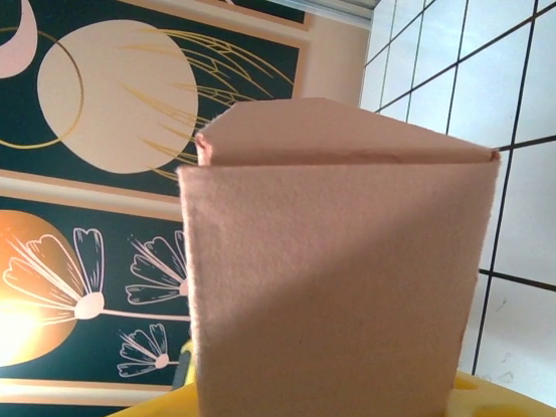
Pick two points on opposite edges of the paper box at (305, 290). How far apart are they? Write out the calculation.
True size ≈ 4.0 cm
Edges: (190, 290), (472, 290)
Apparent size = 472 - 190 = 282 px
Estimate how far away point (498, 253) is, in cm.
30.7
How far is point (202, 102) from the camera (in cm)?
70.4
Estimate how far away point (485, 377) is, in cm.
30.2
